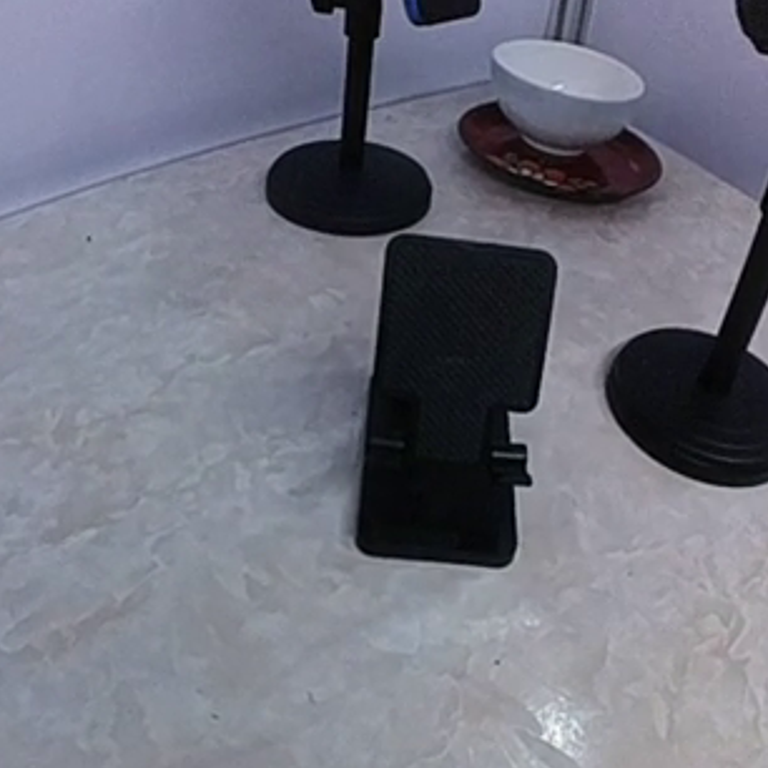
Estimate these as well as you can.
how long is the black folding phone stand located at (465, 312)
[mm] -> Roughly 134 millimetres at its longest.
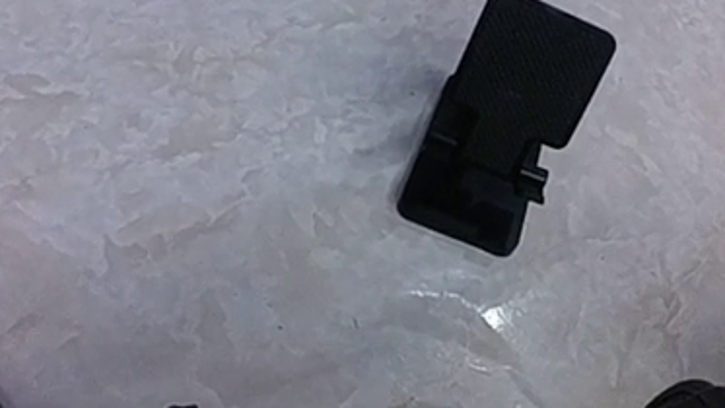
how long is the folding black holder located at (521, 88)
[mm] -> Roughly 135 millimetres at its longest.
